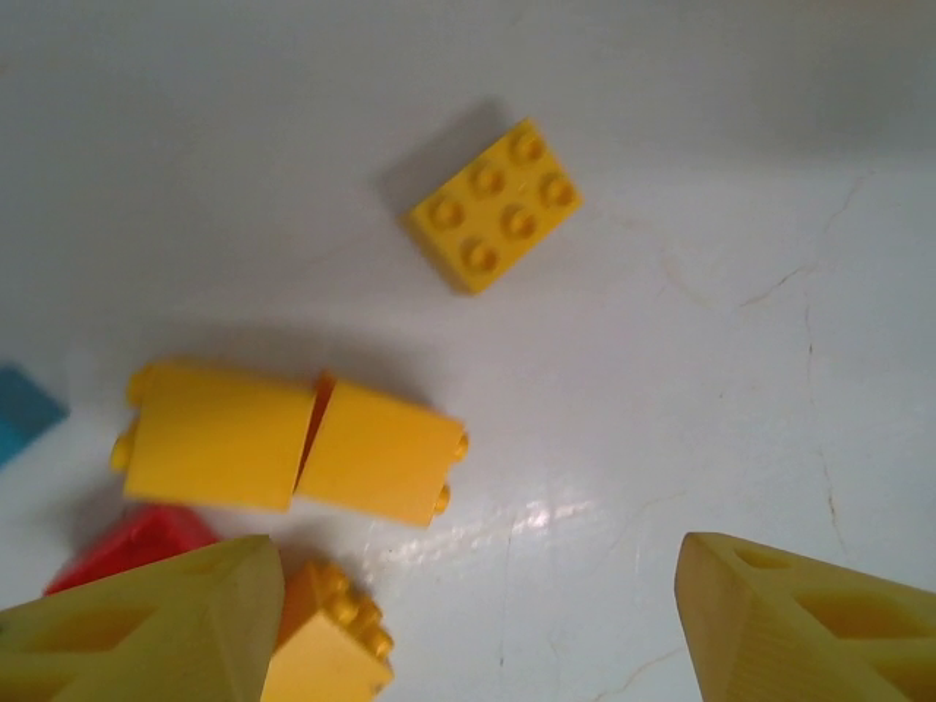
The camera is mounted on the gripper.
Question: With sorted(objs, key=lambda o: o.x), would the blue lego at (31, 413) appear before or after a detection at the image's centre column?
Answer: Before

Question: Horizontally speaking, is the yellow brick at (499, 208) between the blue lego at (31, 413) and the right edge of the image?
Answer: Yes

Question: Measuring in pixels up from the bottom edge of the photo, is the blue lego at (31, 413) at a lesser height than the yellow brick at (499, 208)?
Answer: Yes

